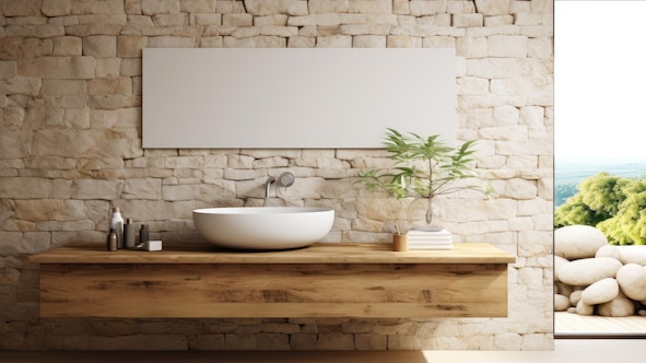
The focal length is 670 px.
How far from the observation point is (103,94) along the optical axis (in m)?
3.92

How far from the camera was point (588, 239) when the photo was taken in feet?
14.4

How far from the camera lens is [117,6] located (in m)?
3.93

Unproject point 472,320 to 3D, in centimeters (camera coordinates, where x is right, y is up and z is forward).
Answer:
(89, -83, 397)

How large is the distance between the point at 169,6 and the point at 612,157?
113 inches

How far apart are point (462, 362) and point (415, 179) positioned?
1.05 meters

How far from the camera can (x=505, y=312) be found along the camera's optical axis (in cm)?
329

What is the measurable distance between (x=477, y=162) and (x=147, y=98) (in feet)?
6.44

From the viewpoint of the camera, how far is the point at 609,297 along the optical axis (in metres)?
4.41

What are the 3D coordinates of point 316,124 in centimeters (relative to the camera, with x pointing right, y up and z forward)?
(-4, 33, 391)

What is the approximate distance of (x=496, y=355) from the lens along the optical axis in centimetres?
384

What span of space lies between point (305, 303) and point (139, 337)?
4.09ft

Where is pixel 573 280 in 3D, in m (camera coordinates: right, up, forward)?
(1.67, -0.66, 4.47)

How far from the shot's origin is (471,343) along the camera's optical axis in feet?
13.0

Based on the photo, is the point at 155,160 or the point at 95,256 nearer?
the point at 95,256

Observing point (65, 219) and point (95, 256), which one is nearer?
point (95, 256)

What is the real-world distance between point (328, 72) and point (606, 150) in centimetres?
183

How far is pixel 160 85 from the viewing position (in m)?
3.90

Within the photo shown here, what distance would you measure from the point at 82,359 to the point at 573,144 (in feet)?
10.5

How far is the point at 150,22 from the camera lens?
3922 mm
